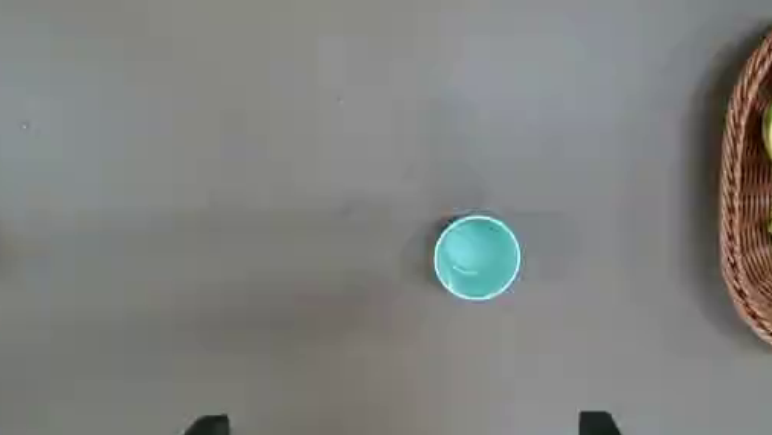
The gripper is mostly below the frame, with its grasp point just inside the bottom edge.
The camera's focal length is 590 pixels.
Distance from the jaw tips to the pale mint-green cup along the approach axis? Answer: Looking down the gripper's axis, the fingertips are behind the pale mint-green cup by 43.1 centimeters.
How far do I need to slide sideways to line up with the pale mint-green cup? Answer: The side offset from the fingertips to the pale mint-green cup works out to 4.0 centimeters right.
